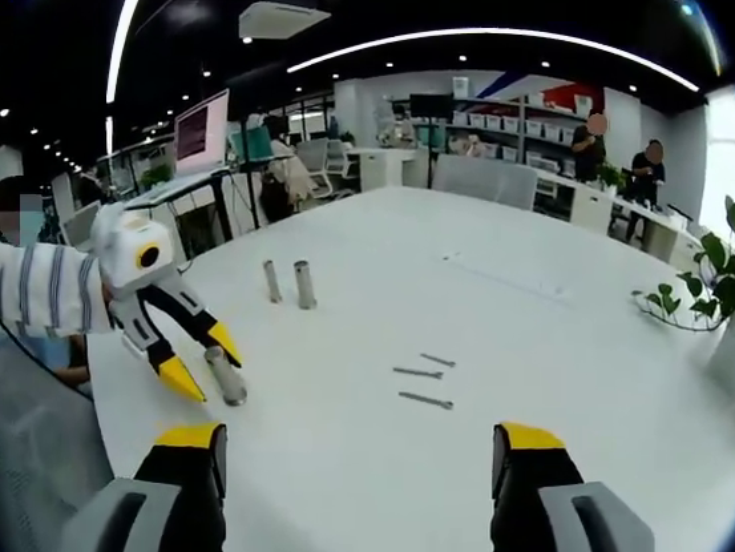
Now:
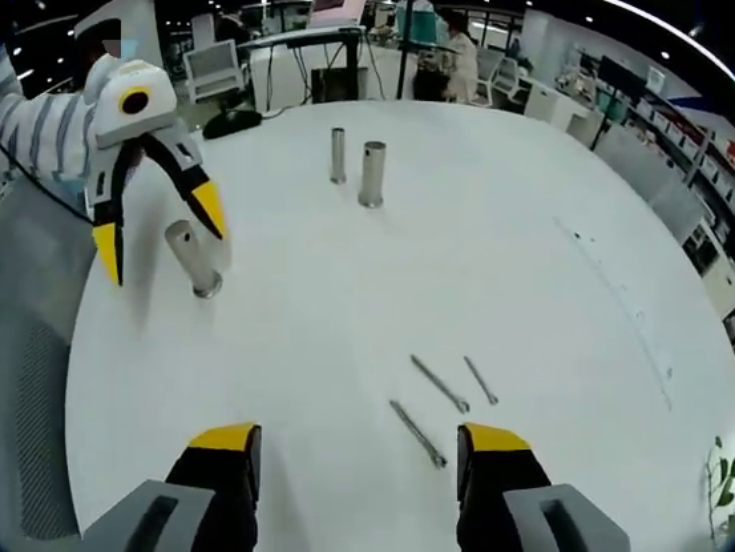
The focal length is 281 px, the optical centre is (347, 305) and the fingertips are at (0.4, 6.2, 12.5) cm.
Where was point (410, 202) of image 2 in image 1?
[337, 293]
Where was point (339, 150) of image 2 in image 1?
[273, 277]
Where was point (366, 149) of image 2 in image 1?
[296, 268]
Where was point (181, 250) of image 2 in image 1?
[217, 372]
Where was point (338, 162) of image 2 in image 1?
[273, 286]
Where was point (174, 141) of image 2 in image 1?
[177, 290]
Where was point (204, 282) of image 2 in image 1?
[236, 394]
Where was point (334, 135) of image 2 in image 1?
[266, 267]
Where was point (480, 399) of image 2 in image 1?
[444, 368]
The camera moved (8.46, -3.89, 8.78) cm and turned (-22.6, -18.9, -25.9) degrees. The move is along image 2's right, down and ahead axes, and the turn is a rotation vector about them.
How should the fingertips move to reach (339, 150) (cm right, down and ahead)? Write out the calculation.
Match in image 1: (273, 277)
Lens distortion: large, but it has little effect on this depth
Corrected for the turn = (273, 277) rotated by (22.6, 18.9, 25.9) degrees = (411, 146)
Parallax in x = 411 - 339 = 72 px
Pixels from centre = 411 - 347 = 64 px
Depth = (focal length · move right - pixels from centre · move ahead) / parallax = (281 · 8.46 - 64 · 8.78) / 72 = (2377.26 - 561.92) / 72 = 1815.34 / 72 = 25.2 cm
Right of the camera ≈ -0.8 cm
Down from the camera ≈ -15.4 cm
From the fingertips = (right, down, depth) - fingertips = (-0.8, -15.4, 25.2) - (0.4, 6.2, 12.5) = (-1.2, -21.6, 12.7) cm
Would the fingertips close on that exact spot? no
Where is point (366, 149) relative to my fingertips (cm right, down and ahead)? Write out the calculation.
Match in image 1: (296, 268)
Lens distortion: large, but it has little effect on this depth
Corrected for the turn = (296, 268) rotated by (22.6, 18.9, 25.9) degrees = (440, 144)
Parallax in x = 440 - 366 = 74 px
Pixels from centre = 440 - 347 = 93 px
Depth = (focal length · move right - pixels from centre · move ahead) / parallax = (281 · 8.46 - 93 · 8.78) / 74 = (2377.26 - 816.54) / 74 = 1560.72 / 74 = 21.1 cm
Right of the camera ≈ 1.5 cm
Down from the camera ≈ -13.1 cm
From the fingertips = (right, down, depth) - fingertips = (1.5, -13.1, 21.1) - (0.4, 6.2, 12.5) = (1.1, -19.3, 8.6) cm
Would the fingertips close on that exact spot? no
